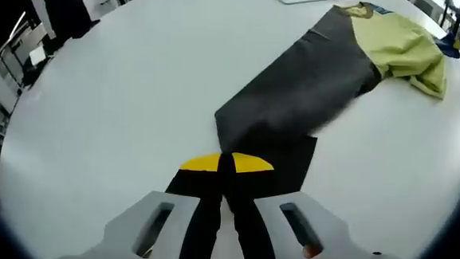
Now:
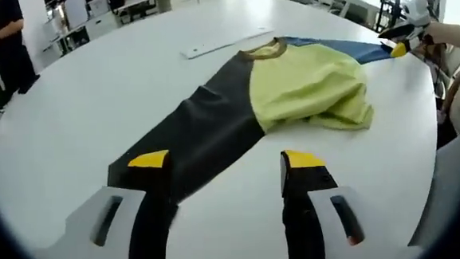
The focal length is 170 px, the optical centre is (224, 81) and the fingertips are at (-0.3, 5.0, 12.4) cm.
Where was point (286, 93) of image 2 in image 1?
[387, 47]
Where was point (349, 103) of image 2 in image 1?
[434, 71]
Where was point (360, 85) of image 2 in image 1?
[441, 56]
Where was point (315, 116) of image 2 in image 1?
[413, 76]
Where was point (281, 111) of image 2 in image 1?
[392, 59]
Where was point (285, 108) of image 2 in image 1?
[394, 58]
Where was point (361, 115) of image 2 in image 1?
[442, 85]
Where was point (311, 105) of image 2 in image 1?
[411, 61]
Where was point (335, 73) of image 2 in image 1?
[423, 37]
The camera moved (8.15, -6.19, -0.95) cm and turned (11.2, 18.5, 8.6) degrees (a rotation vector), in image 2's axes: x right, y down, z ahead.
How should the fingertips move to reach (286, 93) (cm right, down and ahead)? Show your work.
In image 1: (387, 47)
Lens distortion: too large to triangulate
Estimated depth ≈ 24.6 cm
Right of the camera ≈ 9.5 cm
Down from the camera ≈ 1.8 cm
From the fingertips = (right, down, depth) - fingertips = (9.5, 1.8, 24.6) - (-0.3, 5.0, 12.4) = (9.8, -3.2, 12.2) cm
Between the fingers? no
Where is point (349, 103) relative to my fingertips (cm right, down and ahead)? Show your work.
In image 1: (434, 71)
Lens distortion: too large to triangulate
Estimated depth ≈ 19.3 cm
Right of the camera ≈ 18.0 cm
Down from the camera ≈ 3.2 cm
From the fingertips = (right, down, depth) - fingertips = (18.0, 3.2, 19.3) - (-0.3, 5.0, 12.4) = (18.3, -1.8, 6.9) cm
Between the fingers? no
